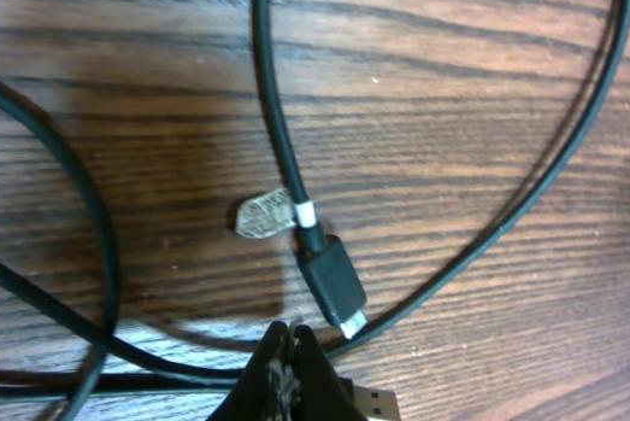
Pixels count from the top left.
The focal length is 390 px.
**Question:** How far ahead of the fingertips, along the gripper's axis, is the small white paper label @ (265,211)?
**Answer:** 11 millimeters

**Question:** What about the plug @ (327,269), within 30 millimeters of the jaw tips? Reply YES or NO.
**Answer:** YES

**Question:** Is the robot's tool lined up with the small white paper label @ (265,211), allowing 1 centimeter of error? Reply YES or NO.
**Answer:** NO

